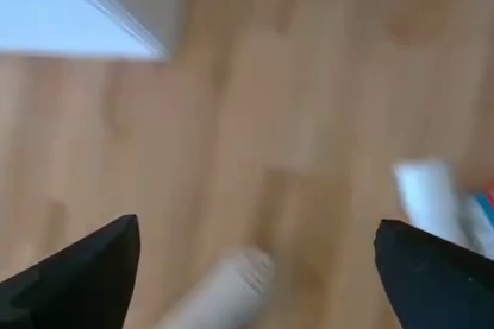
fingertips to the white gauze roll at (194, 316), forward component along the gripper's axis only?
1: 806 mm 2: 1708 mm 3: 180 mm 4: 381 mm
3: 180 mm
Work out how much the end effector should move sideways and vertically to point at the white gauze roll at (194, 316).
1: left 36 mm; up 189 mm 2: right 36 mm; down 189 mm 3: right 36 mm; up 189 mm 4: left 36 mm; down 189 mm
4: left 36 mm; down 189 mm
